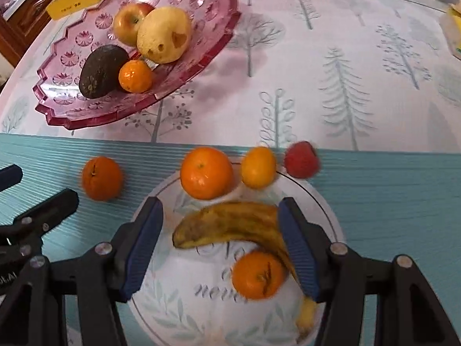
Question: Suppose the orange @ x=205, y=169 leans over sideways onto the avocado @ x=102, y=66. Which side of the orange @ x=205, y=169 should be propped, left or right, camera's view? Format: JSON
Answer: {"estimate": "left"}

Question: Cutting away the image from the top down, is the avocado @ x=102, y=66 gone before the banana @ x=224, y=221? Format: JSON
Answer: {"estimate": "yes"}

Question: If the photo were flipped upside down, which of the avocado @ x=102, y=66 or the banana @ x=224, y=221 would end up nearer the top edge? Format: JSON
Answer: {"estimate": "the banana"}

